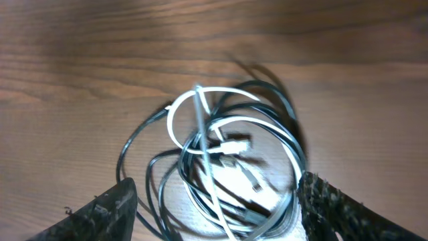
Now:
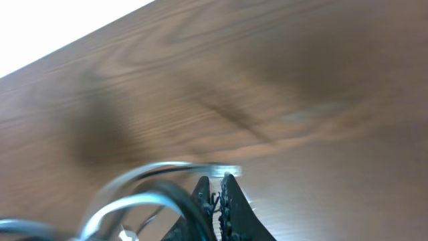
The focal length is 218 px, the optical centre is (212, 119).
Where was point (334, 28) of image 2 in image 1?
out of view
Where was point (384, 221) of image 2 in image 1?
out of view
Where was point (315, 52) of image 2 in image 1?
out of view
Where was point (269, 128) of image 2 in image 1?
[383, 37]
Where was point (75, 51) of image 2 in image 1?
out of view
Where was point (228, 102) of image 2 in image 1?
out of view
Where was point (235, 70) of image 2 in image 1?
out of view
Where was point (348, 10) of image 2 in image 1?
out of view
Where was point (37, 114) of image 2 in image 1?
out of view
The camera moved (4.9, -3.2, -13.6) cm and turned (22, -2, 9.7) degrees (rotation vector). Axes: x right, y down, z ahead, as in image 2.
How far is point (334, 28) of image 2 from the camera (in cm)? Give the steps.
Same point in image 1: out of view, so can't triangulate
Depth ≈ 31.3 cm
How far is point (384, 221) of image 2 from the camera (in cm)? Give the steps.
Same point in image 1: out of view, so can't triangulate
Depth ≈ 25.1 cm
